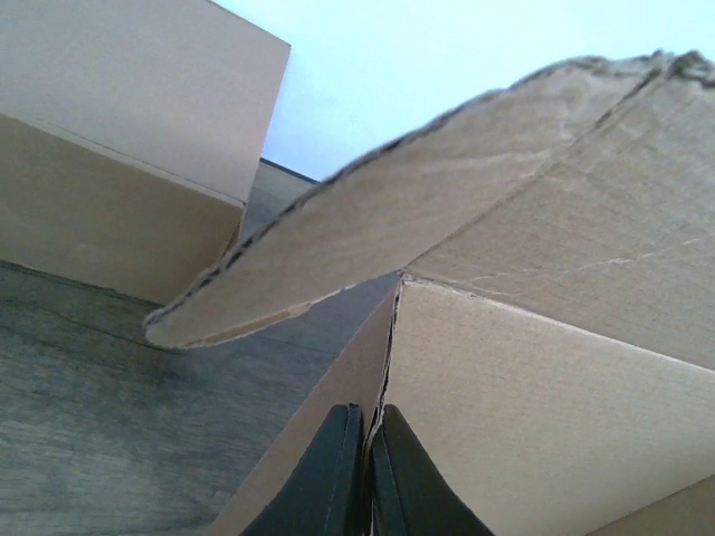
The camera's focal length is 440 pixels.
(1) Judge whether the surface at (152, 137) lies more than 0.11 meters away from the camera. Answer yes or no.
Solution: Yes
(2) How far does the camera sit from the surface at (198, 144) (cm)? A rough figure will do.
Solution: 27 centimeters
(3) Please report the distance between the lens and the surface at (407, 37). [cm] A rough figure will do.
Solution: 44 centimeters
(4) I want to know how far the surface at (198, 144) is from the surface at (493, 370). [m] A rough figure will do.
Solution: 0.22 meters
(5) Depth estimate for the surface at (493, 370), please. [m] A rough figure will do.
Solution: 0.14 meters
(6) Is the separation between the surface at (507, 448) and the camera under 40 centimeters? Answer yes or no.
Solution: Yes
